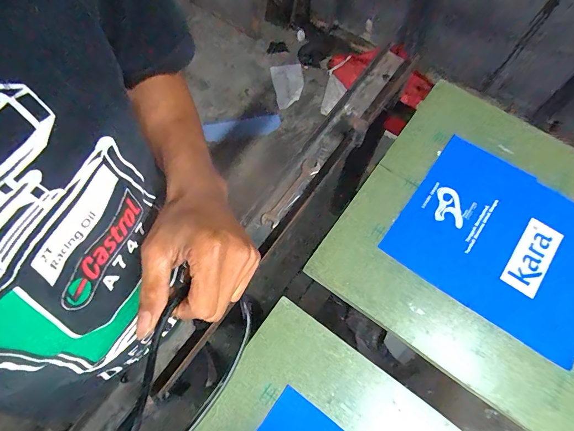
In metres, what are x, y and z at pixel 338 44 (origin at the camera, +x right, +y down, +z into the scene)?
(0.258, -0.862, 1.740)

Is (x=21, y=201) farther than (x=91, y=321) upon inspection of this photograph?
No

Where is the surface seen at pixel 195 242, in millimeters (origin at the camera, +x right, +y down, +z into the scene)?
(-63, 19, 234)

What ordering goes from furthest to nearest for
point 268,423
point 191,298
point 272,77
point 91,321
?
point 272,77, point 268,423, point 91,321, point 191,298

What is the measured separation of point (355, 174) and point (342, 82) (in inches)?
44.32

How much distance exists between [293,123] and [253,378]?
1.23 m

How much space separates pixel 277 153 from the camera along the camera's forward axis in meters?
1.53

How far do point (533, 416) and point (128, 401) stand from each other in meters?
0.54

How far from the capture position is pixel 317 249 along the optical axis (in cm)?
54.1

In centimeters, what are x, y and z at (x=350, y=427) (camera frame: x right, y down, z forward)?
(8.4, 28.2, 46.0)

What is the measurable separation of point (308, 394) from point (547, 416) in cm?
31.7

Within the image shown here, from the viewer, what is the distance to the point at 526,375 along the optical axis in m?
0.49

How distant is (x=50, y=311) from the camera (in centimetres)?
22.6

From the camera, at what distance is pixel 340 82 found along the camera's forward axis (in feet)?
5.18

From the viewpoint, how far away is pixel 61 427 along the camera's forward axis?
44.5 centimetres

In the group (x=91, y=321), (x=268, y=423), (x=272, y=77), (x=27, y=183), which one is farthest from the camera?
(x=272, y=77)

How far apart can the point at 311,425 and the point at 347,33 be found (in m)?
1.71

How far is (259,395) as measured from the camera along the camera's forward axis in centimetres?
46.6

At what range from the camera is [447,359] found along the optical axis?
0.49 meters

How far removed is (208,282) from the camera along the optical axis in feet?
0.75

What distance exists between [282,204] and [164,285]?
34.3 cm

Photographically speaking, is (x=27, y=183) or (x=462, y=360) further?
(x=462, y=360)

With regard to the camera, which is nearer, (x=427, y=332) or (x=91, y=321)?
(x=91, y=321)
